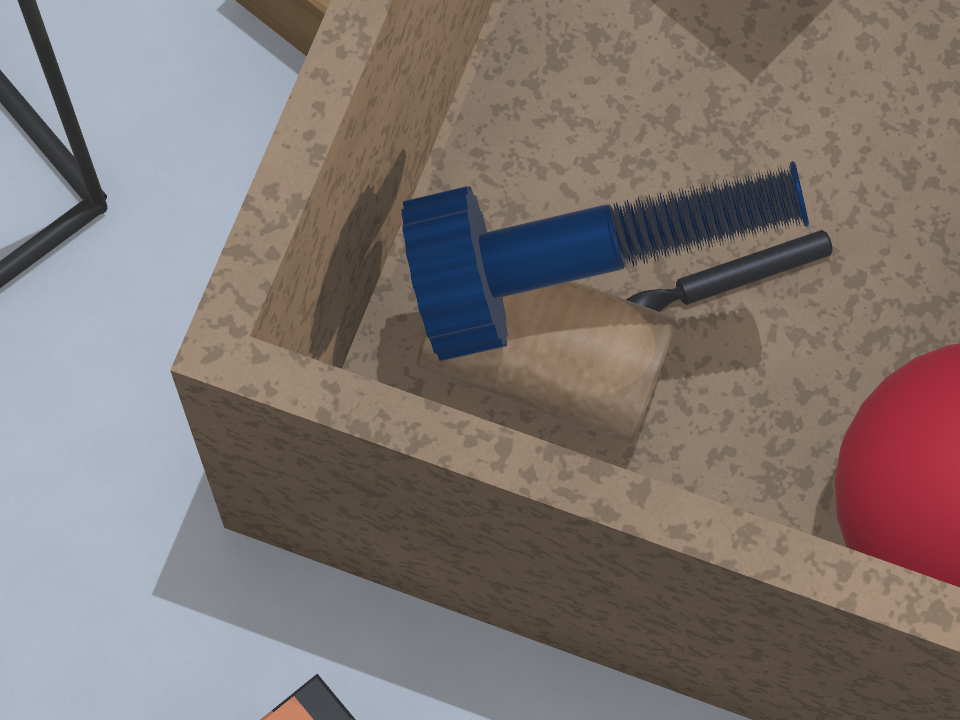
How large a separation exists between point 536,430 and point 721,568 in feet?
0.45

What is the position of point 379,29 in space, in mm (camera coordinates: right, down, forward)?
(-22, -71, 573)

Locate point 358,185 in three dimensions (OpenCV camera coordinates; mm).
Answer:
(-28, -40, 610)

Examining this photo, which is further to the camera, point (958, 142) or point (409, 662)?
point (958, 142)

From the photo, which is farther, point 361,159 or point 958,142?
point 958,142

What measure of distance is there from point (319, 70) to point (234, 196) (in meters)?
0.12

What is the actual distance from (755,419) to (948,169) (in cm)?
8.6

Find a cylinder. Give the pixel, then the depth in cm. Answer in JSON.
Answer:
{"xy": [570, 358], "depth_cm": 63.4}

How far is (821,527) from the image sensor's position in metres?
0.66

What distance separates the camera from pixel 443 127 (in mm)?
694

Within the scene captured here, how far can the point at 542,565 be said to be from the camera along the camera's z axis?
583 mm

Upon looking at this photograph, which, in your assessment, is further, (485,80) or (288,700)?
(485,80)

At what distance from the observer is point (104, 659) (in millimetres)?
650

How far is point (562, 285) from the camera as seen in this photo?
642mm

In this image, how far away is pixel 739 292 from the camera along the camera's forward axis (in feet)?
2.23

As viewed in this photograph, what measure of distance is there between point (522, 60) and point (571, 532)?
0.19 m

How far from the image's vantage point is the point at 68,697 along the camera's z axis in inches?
25.47

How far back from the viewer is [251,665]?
0.65m
